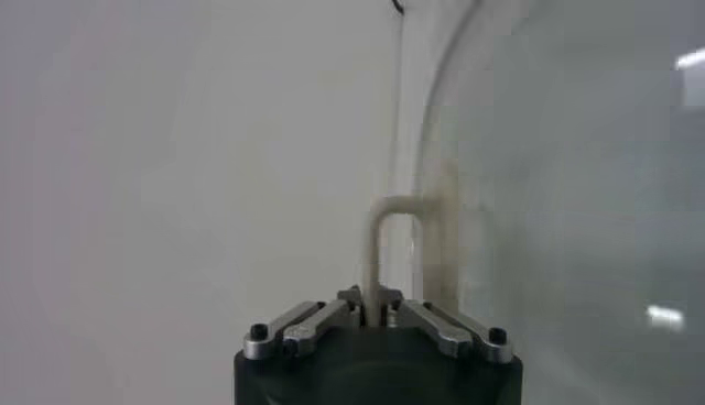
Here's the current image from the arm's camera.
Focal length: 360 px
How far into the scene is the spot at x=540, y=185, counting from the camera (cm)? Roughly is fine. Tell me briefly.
The distance between the lens and the spot at x=540, y=185 is 20 centimeters.
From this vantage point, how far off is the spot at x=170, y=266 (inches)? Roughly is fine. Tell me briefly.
The distance from the camera to the spot at x=170, y=266 is 19 inches.
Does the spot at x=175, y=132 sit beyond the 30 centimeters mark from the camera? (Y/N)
Y
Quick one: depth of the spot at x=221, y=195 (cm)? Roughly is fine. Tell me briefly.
The camera is separated from the spot at x=221, y=195 by 50 centimeters.
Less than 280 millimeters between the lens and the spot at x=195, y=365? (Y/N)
N
